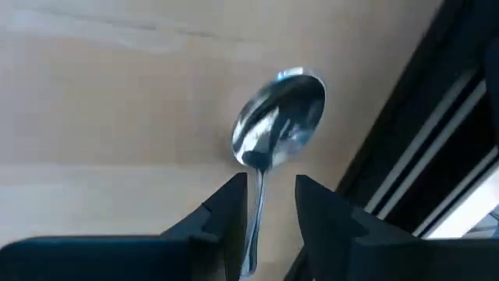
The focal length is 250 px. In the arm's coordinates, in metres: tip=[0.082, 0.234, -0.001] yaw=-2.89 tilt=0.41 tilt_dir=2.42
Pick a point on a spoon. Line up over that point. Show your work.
Spoon: at (277, 117)
Spot straight below the gripper: (267, 168)
Gap right in the image: about 0.004 m
Gap up in the image: about 0.025 m
Image right, in the arm's axes = (cos(yaw), sin(yaw)) = (cos(-2.89), sin(-2.89)) = (-0.969, -0.249)
Image up, in the arm's axes = (-sin(yaw), cos(yaw)) = (0.249, -0.969)
Move = gap right * image right + gap up * image up = 0.004 * (-0.969, -0.249) + 0.025 * (0.249, -0.969) = (0.002, -0.025) m
Goal = tip + move = (0.082, 0.234) + (0.002, -0.025) = (0.084, 0.209) m
Distance to move = sqrt(0.002^2 + (-0.025)^2) = 0.025 m
Lined up to begin with (within 0.02 m)? 0.025 >= 0.02, so no
